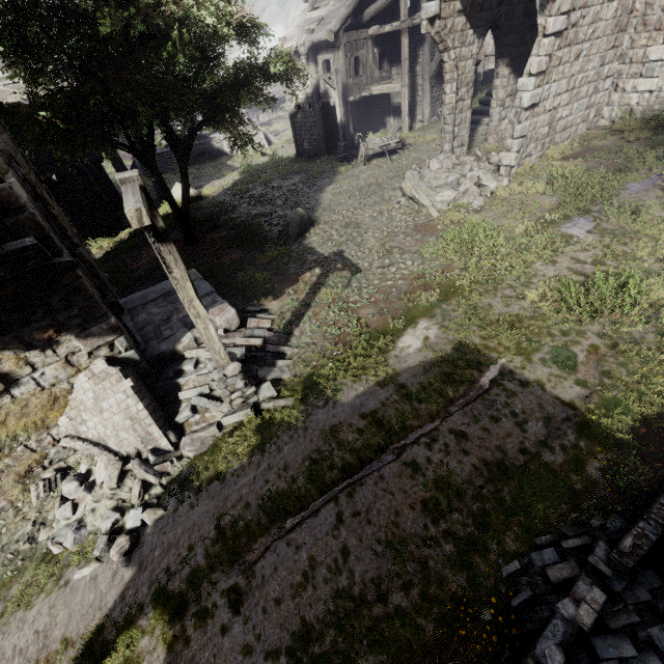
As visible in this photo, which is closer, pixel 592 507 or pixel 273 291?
pixel 592 507

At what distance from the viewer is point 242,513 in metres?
5.52

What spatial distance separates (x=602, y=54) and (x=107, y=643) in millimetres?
19654

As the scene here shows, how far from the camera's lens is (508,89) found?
46.0ft

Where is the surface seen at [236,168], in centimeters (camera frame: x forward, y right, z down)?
(2769, -800, -1363)

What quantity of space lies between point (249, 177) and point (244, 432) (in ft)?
67.6

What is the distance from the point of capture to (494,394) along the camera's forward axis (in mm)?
6012

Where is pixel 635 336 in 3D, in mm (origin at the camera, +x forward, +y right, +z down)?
(6133, 5606, 86)

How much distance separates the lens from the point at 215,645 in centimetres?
434

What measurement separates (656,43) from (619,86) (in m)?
1.33

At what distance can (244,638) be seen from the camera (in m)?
4.32

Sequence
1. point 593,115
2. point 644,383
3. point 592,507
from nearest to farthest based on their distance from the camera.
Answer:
1. point 592,507
2. point 644,383
3. point 593,115

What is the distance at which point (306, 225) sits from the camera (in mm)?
12969

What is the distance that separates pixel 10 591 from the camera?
546cm

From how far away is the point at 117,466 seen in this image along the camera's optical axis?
6.30 m

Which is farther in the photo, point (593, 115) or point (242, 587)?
point (593, 115)

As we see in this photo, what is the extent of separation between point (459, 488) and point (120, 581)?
5.40 meters

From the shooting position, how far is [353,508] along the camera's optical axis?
5.18 m

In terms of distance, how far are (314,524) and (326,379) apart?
2.82 m

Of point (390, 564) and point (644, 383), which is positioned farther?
point (644, 383)

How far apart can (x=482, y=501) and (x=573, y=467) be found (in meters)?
1.46

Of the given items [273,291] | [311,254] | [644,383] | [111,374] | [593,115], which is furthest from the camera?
[593,115]

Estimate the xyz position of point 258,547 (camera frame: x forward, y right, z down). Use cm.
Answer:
(511, -113, 332)
